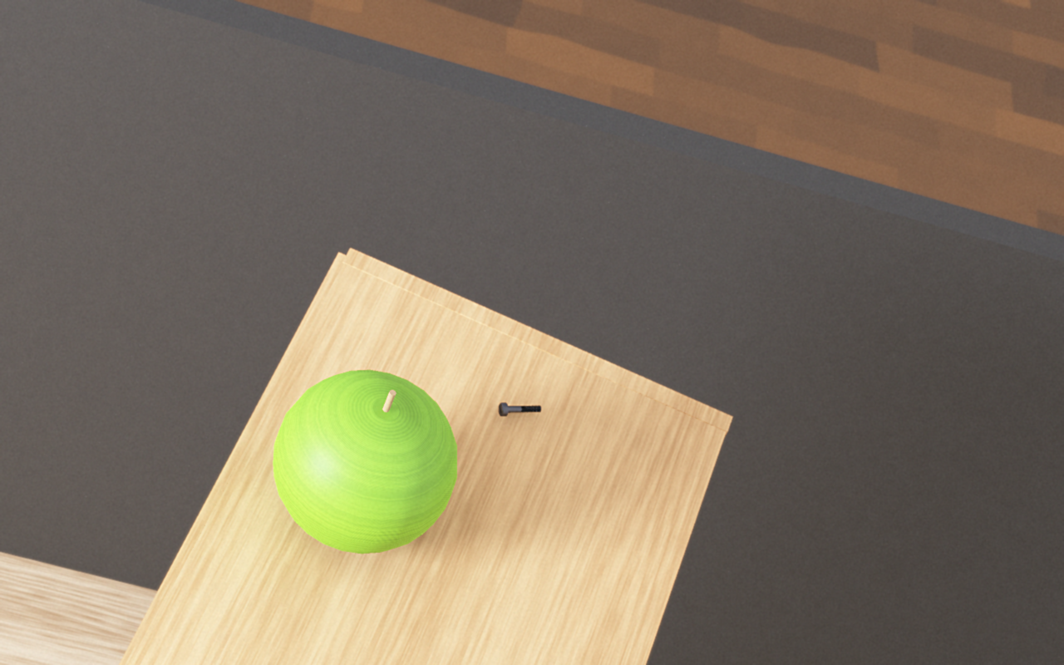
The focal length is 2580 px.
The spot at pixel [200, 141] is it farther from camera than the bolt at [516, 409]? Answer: Yes
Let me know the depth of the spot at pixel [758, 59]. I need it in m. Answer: 3.33 m
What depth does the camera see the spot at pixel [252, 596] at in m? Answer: 0.96 m
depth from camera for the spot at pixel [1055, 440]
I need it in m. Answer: 1.47 m
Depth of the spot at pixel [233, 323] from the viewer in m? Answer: 1.47 m
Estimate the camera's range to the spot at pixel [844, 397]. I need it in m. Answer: 1.46 m
